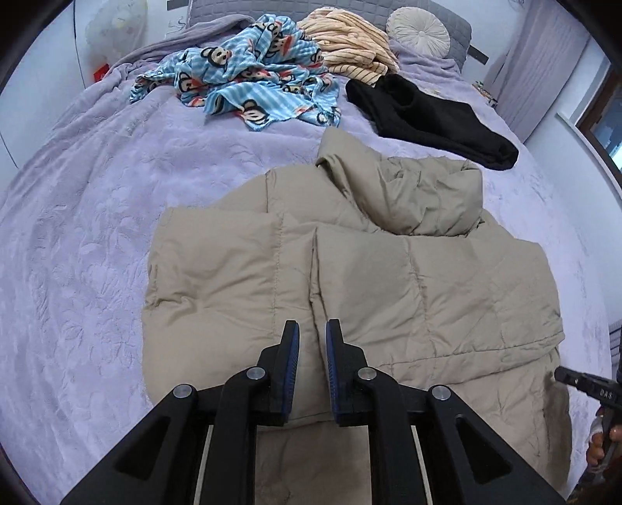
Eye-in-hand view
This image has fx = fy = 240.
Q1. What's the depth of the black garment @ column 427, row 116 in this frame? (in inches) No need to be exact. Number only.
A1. 14

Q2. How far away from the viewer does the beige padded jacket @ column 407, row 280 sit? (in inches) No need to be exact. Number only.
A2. 7

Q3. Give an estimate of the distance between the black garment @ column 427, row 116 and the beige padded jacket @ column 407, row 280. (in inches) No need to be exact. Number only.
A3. 15

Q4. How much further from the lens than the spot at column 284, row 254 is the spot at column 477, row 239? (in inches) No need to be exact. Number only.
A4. 2

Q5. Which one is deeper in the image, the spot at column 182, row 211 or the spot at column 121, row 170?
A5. spot at column 121, row 170

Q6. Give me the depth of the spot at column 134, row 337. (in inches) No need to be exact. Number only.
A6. 7

